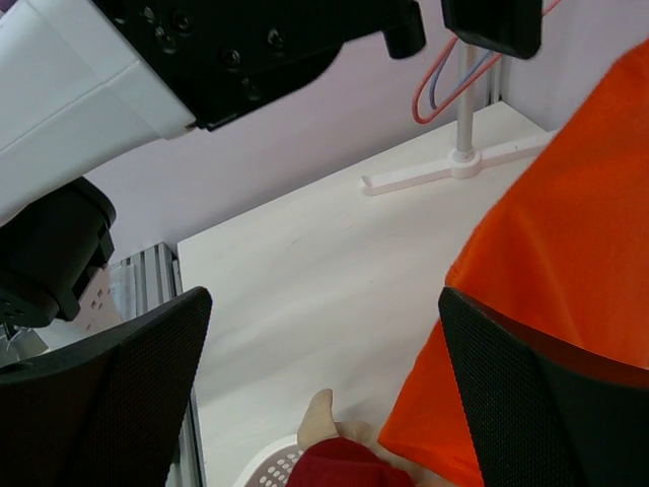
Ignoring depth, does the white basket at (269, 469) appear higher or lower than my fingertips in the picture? lower
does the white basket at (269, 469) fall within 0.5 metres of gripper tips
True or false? true
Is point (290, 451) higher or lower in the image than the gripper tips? lower
